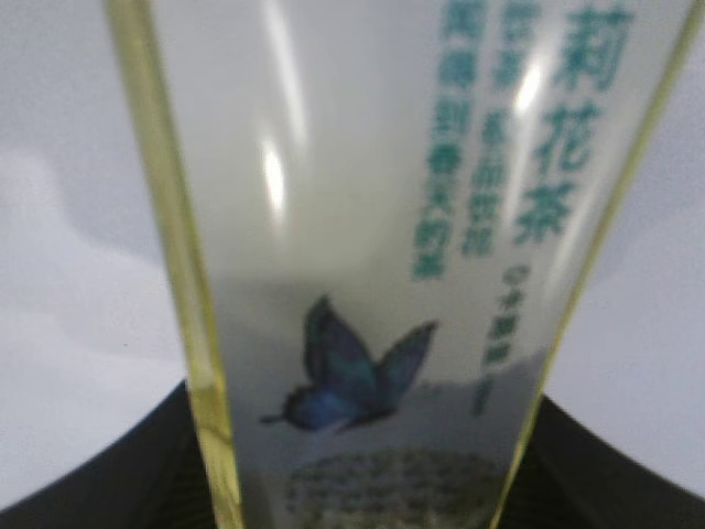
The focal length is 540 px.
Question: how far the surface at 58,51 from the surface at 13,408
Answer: 110 millimetres

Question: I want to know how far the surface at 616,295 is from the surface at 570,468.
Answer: 92 millimetres

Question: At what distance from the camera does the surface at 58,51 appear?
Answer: 103 millimetres

